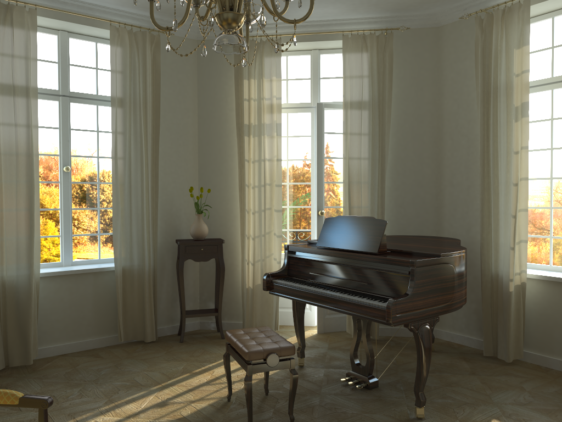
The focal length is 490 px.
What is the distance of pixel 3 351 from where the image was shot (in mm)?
4510

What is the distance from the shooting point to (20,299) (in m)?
4.55

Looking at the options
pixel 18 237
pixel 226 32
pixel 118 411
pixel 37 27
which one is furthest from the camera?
pixel 37 27

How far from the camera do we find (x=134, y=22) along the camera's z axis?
5.35m

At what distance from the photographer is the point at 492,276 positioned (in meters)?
4.84

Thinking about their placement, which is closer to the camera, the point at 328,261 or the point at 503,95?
the point at 328,261

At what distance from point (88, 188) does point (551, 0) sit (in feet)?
16.5

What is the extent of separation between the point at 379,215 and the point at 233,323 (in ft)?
7.10

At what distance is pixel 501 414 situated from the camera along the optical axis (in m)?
3.56

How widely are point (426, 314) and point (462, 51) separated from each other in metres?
3.15

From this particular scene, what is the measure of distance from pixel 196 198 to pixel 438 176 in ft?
9.02

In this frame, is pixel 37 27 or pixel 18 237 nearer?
pixel 18 237

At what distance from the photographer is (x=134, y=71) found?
5213mm

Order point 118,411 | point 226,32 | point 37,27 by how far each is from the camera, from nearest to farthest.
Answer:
point 226,32
point 118,411
point 37,27

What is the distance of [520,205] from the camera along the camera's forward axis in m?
4.56

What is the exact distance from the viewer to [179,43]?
5.71m

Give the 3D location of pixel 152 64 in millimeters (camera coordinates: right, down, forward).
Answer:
(-1415, -1621, 5374)

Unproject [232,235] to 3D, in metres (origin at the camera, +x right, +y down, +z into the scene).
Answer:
(-0.58, 0.29, 5.85)

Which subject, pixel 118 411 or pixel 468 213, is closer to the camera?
pixel 118 411

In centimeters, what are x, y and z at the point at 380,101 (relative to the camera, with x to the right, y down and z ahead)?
(110, -121, 538)

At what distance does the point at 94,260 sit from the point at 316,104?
3.09 metres

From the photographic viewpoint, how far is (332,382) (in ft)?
13.8

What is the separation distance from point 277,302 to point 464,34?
356 cm
